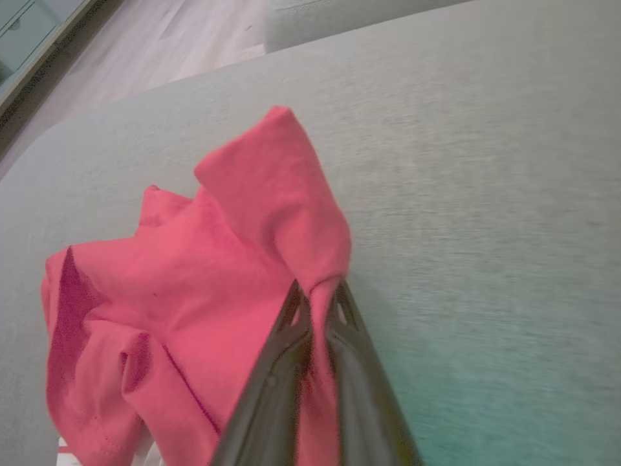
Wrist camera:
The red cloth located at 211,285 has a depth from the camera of 129 millimeters.
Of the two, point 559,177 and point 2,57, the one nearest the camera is point 559,177.
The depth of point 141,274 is 145 millimeters.
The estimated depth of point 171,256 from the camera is 140 millimeters.
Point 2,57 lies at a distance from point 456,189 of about 2373 millimeters.
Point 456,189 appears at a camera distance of 166 millimeters.
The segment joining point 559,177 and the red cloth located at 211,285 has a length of 168 millimeters.
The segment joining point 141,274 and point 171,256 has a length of 19 millimeters.
